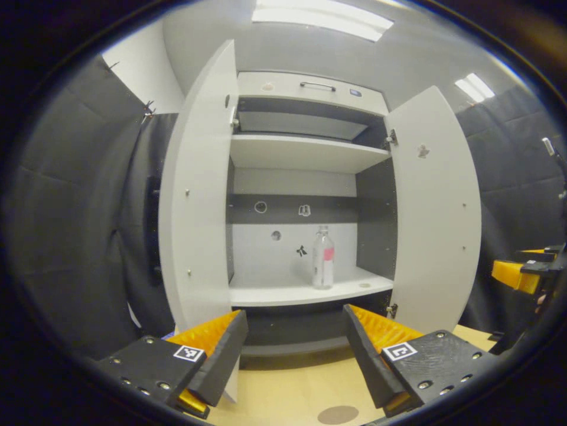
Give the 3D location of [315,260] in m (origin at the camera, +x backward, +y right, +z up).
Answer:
(-0.522, 0.090, -0.153)

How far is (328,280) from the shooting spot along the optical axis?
51.0cm

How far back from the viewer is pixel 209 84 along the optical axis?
8.07 inches

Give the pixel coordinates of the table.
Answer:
(289, 390)

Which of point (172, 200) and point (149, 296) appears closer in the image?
point (172, 200)

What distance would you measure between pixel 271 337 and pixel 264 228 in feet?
1.473

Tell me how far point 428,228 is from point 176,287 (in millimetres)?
518

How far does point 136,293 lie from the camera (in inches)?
26.32

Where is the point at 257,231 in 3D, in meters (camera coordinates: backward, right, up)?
(-0.708, -0.098, -0.080)

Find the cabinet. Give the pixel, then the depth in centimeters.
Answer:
(300, 89), 49.2 centimeters

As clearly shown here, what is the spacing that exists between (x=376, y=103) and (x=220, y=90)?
1.843 feet

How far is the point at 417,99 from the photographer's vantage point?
0.343 metres

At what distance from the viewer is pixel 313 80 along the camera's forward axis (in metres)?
0.506

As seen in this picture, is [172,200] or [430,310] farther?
[430,310]

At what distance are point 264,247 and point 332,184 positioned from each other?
402mm

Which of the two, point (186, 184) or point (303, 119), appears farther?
point (303, 119)

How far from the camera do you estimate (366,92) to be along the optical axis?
20.73 inches

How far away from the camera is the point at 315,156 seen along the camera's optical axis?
594mm

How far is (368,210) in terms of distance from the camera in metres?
0.681

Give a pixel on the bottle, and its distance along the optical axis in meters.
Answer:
(323, 258), 0.506 meters
